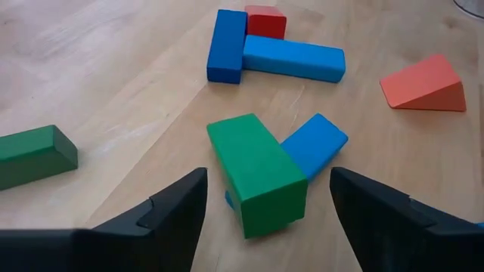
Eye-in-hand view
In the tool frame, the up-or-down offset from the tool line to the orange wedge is 1.3 inches up.
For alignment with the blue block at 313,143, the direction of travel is right.
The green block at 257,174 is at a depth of 4.2 inches.
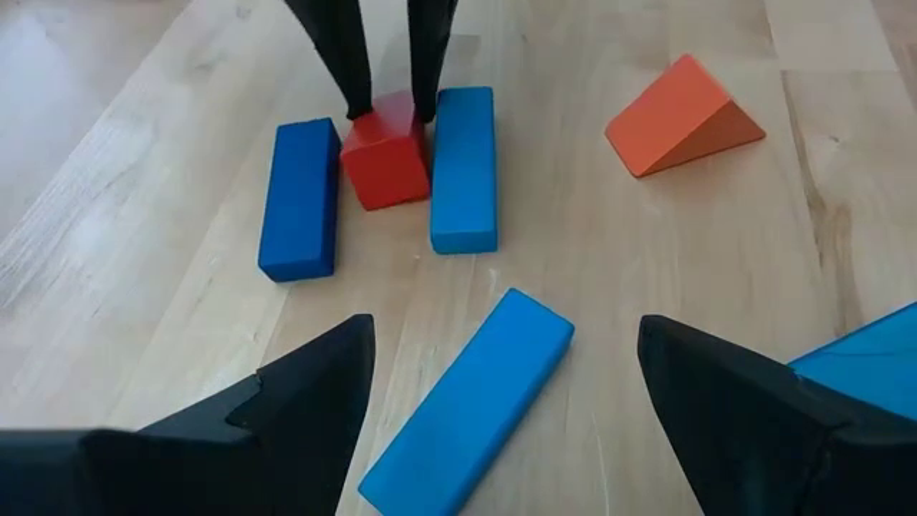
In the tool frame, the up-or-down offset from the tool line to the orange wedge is 1.9 inches up.
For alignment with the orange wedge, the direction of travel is right.
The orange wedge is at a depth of 6.8 inches.
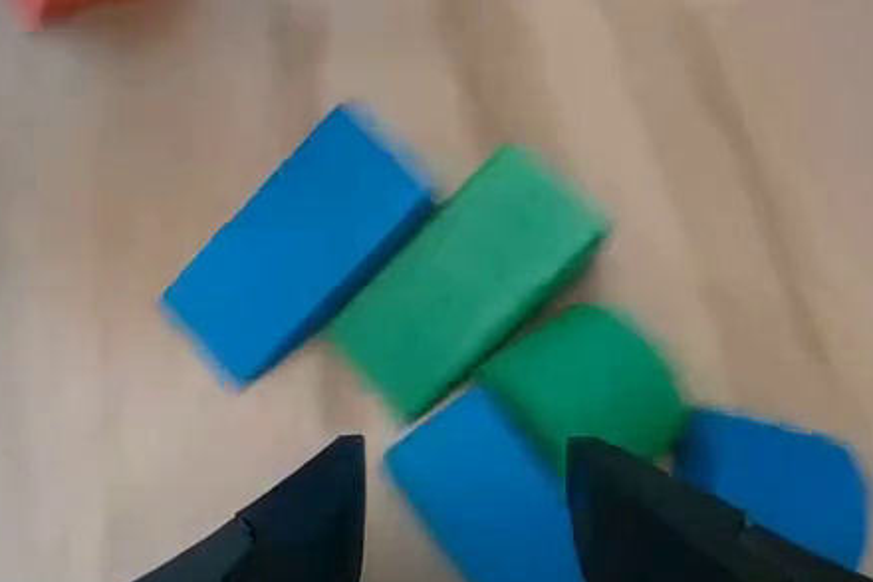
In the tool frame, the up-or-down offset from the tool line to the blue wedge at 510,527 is 0.6 inches down.
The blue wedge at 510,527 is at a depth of 4.7 inches.
